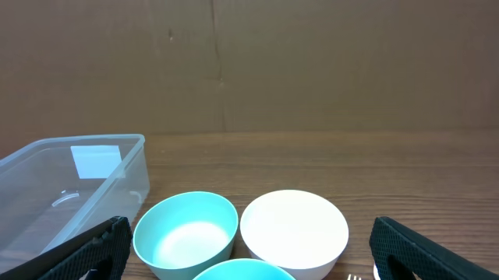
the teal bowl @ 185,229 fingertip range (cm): 28.2
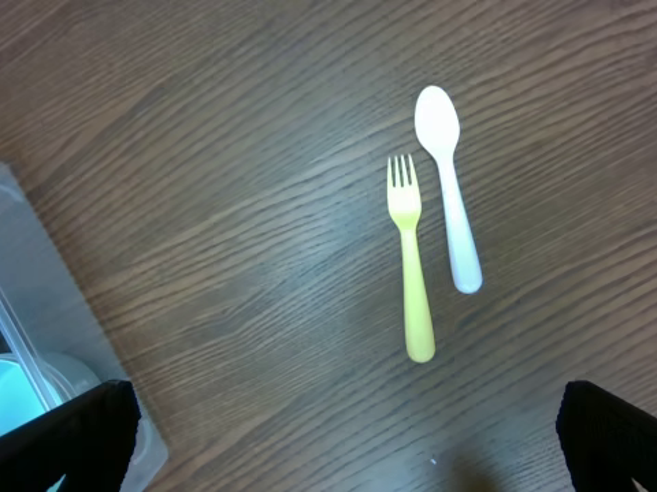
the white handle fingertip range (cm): 26.6
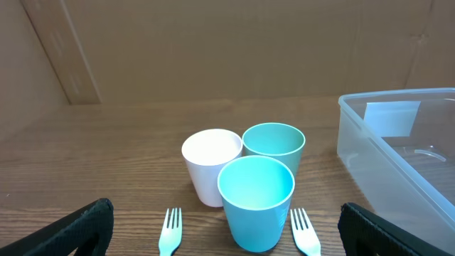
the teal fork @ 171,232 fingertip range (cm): 21.1
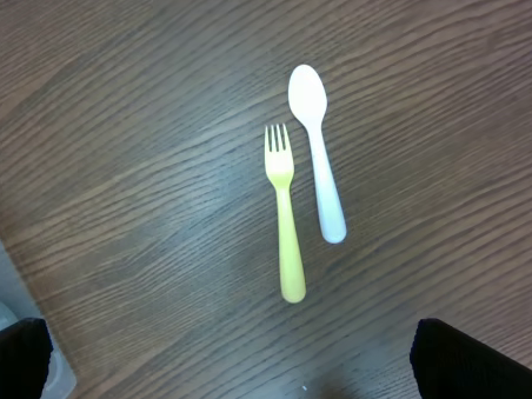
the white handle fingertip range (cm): 26.6
